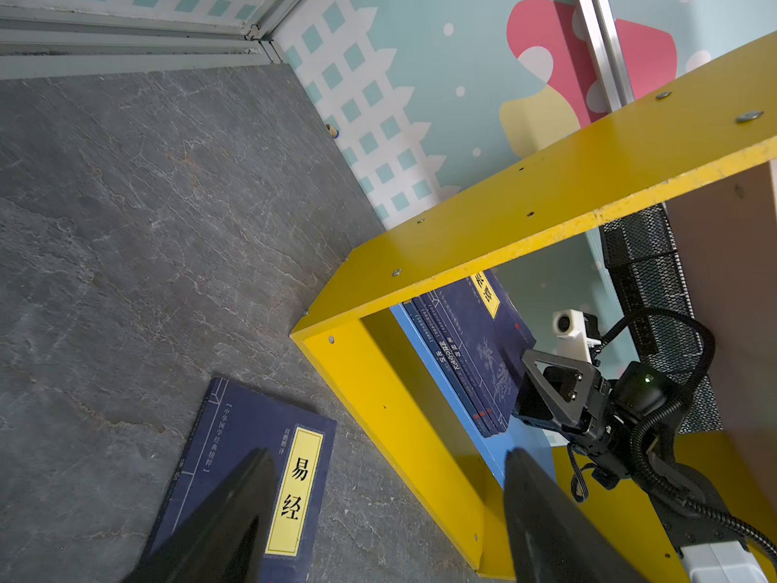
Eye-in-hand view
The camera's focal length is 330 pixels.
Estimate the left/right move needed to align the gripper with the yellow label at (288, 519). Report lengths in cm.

Probably 8.5 centimetres left.

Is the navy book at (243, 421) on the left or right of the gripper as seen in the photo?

Looks like left.

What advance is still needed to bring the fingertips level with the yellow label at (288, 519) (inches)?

Estimated 4.3 inches.

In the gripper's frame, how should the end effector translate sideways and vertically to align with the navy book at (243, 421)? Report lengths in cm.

It's 12.3 centimetres left and 14.1 centimetres down in the gripper's frame.

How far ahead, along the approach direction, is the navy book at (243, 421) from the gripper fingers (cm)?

About 14.3 centimetres.

